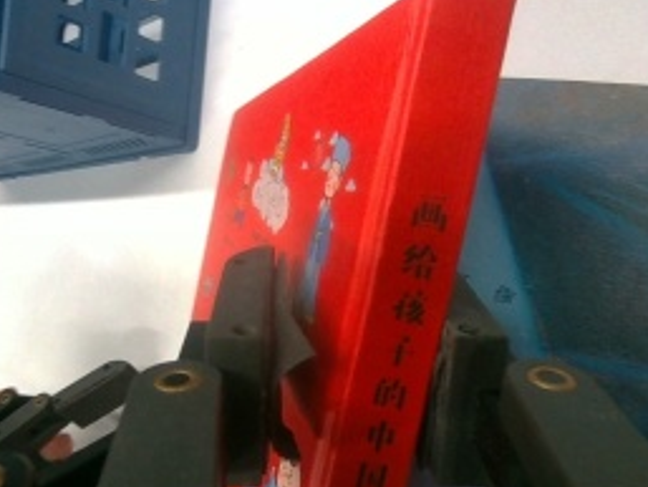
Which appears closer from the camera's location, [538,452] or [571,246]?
[538,452]

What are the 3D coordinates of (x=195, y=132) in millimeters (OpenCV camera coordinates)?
(-61, -52, 256)

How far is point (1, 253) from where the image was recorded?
0.39m

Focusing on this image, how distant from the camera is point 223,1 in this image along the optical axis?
254mm

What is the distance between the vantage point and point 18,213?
0.38m

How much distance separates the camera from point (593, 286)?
116 mm

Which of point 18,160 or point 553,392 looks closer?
point 553,392

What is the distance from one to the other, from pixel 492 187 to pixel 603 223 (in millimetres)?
25

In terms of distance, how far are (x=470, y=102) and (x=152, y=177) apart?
0.23 meters

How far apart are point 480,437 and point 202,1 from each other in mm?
242

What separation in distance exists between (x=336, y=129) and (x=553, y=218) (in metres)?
0.06

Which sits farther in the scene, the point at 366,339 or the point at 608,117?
the point at 608,117

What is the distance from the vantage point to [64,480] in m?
0.06

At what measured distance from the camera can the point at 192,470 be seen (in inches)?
2.11

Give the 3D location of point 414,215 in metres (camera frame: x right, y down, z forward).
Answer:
(0.012, -0.004, 0.072)

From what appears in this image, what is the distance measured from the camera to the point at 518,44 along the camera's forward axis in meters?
0.17

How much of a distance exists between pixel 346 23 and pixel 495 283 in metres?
0.12

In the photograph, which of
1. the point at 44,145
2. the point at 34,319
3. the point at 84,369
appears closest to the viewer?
the point at 44,145

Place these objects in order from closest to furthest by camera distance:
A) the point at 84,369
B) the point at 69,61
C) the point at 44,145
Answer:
the point at 69,61 < the point at 44,145 < the point at 84,369

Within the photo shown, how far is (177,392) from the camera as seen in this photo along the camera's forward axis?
67 mm

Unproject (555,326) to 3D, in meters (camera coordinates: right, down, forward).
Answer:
(0.049, 0.018, 0.120)

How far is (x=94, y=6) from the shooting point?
21.6cm

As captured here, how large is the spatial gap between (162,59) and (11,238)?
22.5 centimetres
